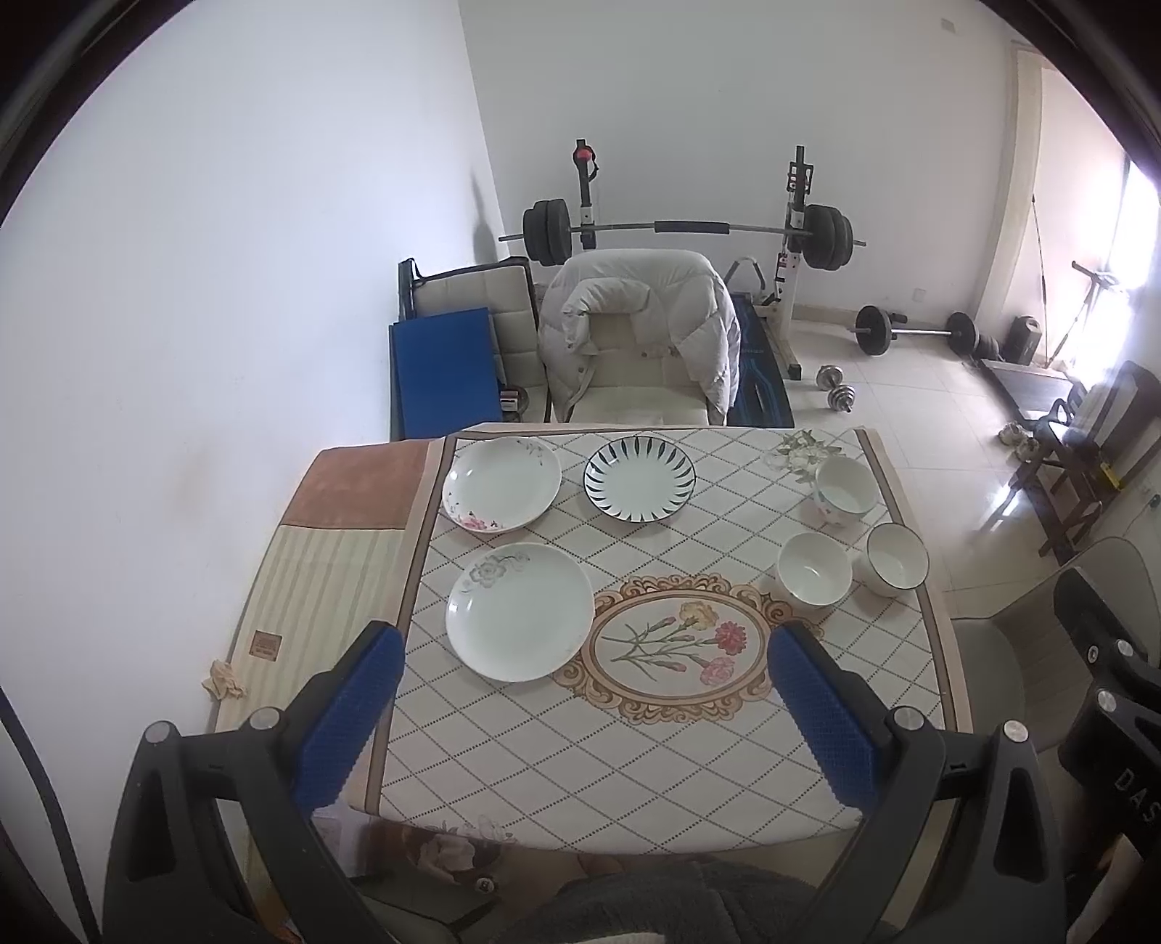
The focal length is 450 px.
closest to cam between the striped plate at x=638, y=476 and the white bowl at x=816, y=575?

the white bowl

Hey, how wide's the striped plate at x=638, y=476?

18.6 cm

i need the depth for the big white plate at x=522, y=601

61.7 cm

